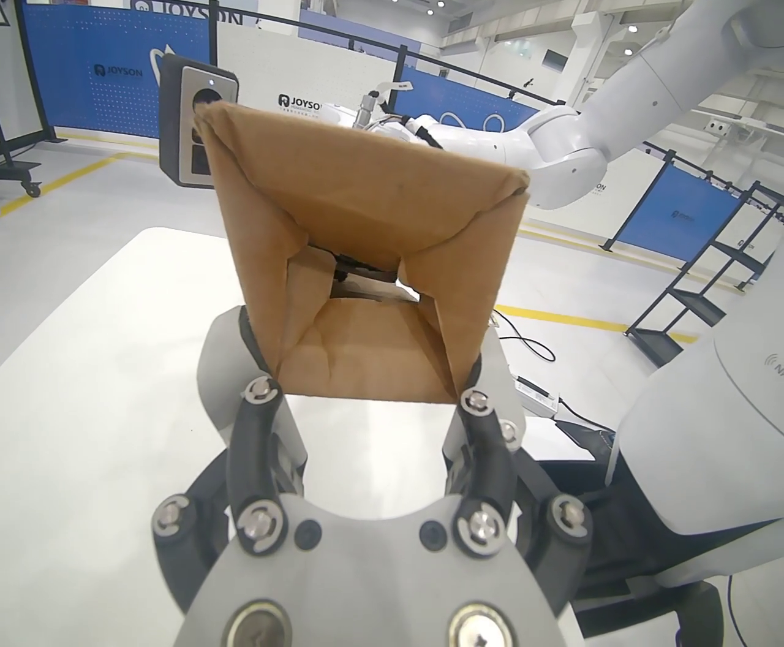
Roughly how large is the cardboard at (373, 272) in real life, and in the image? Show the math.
Physical size ≈ 8.2 cm
Edges: (229, 241), (495, 298)
Size in pixels = √((495 - 229)² + (298 - 241)²) = 272 px
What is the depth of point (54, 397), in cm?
27.6
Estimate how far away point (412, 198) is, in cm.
7.6
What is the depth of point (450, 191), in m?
0.074
